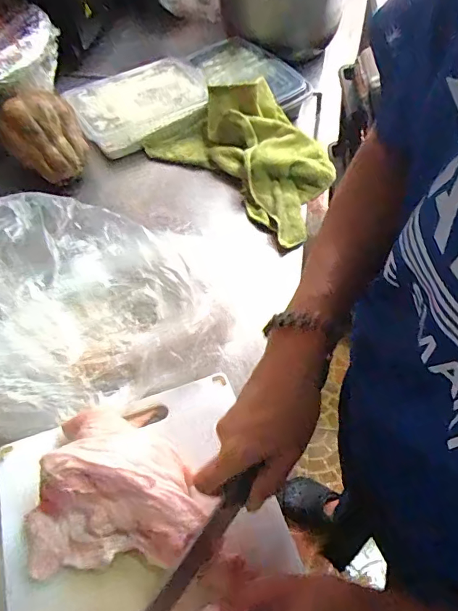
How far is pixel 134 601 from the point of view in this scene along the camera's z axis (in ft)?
1.11

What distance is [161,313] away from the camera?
19.93 inches

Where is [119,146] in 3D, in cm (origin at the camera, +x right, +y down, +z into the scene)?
(-15.3, -22.3, 65.6)

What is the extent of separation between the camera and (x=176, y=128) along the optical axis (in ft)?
2.24

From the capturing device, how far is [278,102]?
26.59 inches

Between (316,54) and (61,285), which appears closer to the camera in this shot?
(61,285)

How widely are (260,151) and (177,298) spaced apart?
24.6 cm

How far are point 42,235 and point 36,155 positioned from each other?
0.14m

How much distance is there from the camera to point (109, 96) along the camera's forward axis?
2.229 ft

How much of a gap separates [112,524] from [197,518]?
65 mm

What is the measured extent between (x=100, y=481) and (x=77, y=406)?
11.7cm

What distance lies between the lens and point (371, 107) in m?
1.10

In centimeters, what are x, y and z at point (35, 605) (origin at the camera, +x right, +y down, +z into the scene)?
(-14.4, 22.4, 34.3)

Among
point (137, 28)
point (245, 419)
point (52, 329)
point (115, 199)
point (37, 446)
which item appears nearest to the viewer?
point (245, 419)

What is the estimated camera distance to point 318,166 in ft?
2.02

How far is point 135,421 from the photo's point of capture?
43.2cm

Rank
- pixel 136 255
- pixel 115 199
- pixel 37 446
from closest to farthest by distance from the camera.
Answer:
pixel 37 446 → pixel 136 255 → pixel 115 199

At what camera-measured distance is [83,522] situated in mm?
355

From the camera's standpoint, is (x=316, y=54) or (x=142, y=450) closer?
(x=142, y=450)

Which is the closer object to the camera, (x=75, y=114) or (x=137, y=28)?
(x=75, y=114)

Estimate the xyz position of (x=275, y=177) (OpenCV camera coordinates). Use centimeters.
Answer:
(6.3, -16.9, 60.5)

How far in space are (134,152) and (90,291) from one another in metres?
0.26

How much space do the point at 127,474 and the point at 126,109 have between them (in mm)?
519
